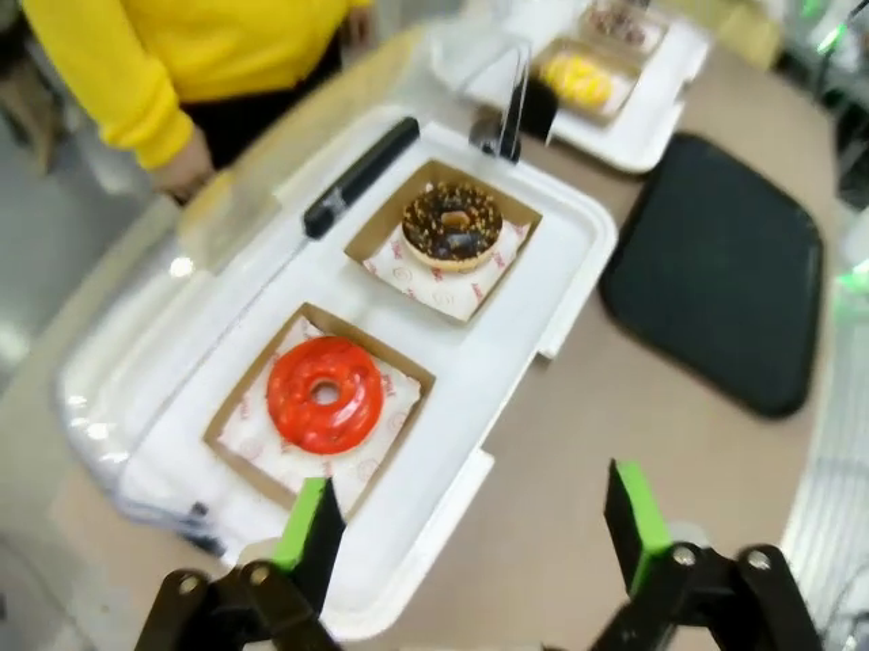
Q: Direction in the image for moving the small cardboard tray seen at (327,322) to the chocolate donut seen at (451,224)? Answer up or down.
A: Up.
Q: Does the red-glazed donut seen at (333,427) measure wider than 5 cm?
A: Yes.
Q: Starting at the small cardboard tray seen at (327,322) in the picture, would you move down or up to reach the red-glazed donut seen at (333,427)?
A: Down.
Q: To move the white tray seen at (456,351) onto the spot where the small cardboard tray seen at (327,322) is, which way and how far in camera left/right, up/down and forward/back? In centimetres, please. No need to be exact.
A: Left by 11 cm, up by 3 cm, back by 2 cm.
